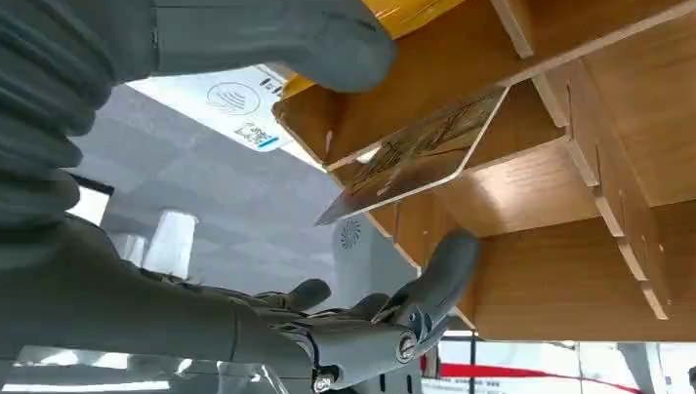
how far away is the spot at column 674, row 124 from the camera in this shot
roughly 16 centimeters
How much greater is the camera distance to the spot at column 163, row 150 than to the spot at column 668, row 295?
roughly 188 centimeters
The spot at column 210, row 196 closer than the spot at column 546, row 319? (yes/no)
no
